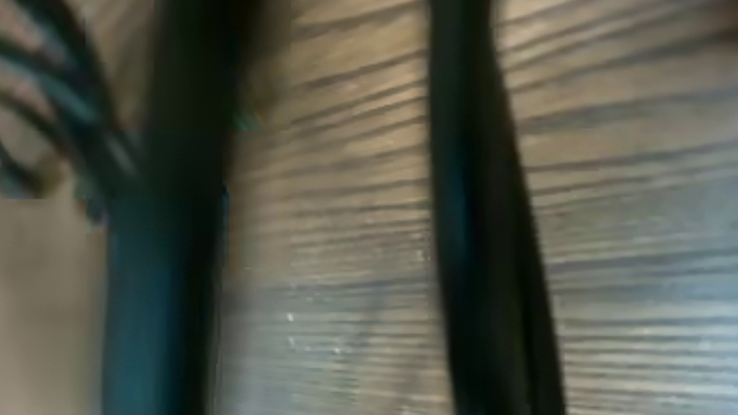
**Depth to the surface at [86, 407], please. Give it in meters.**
0.386 m.

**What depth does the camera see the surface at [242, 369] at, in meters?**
0.263 m.

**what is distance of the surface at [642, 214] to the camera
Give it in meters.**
0.143 m.

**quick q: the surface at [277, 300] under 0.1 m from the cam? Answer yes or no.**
No.

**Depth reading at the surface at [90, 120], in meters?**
0.246 m.

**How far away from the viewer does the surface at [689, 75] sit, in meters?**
0.126 m.

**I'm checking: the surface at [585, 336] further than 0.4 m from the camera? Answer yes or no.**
No.

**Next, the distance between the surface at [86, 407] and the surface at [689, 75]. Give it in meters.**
0.367 m.

